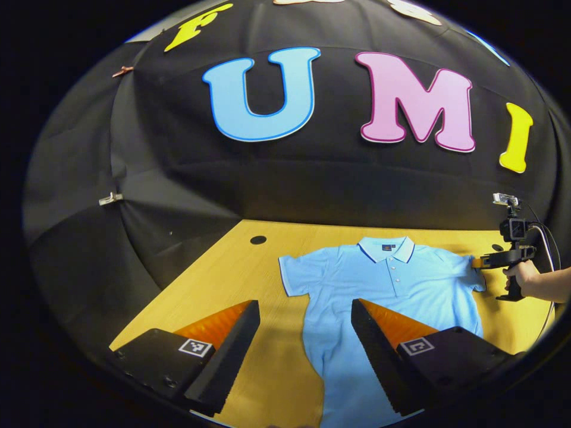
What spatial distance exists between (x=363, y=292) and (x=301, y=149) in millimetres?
416

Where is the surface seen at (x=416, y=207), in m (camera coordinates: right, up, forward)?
(0.398, 0.024, 0.493)

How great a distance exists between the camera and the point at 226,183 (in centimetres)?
59.6

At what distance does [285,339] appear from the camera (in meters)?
0.272

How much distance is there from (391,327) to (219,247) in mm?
565

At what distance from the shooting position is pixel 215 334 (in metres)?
0.089

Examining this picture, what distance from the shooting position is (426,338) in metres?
0.056

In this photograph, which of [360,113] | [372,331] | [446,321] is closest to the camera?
[372,331]

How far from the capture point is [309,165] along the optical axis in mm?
495

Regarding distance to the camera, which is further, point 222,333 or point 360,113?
point 360,113

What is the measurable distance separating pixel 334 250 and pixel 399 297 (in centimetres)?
24.4

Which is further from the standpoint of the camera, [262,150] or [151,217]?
[151,217]

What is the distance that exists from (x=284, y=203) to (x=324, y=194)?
0.133 metres

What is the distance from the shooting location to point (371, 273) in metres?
0.415

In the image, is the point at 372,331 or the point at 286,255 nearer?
the point at 372,331

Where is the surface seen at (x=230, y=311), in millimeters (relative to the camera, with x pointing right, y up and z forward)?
(-45, -83, 125)

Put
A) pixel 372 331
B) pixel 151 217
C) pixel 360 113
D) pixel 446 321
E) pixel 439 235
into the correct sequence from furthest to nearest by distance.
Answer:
pixel 151 217, pixel 439 235, pixel 360 113, pixel 446 321, pixel 372 331

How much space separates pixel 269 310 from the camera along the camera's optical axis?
34.5cm

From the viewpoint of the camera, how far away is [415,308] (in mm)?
276

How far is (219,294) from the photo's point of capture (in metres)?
0.392

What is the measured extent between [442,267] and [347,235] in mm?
314

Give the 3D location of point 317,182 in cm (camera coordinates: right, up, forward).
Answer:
(8.9, 10.1, 52.6)

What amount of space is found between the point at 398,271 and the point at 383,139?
1.227 ft
